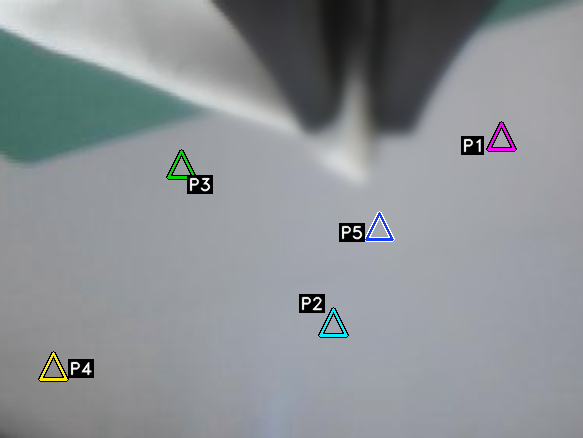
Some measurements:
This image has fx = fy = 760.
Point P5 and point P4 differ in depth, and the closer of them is point P5.
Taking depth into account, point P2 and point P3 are 0.93 m apart.
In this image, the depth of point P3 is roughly 2.05 m.
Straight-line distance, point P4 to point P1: 2.12 m.
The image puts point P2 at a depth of 2.69 m.
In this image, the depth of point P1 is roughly 1.87 m.
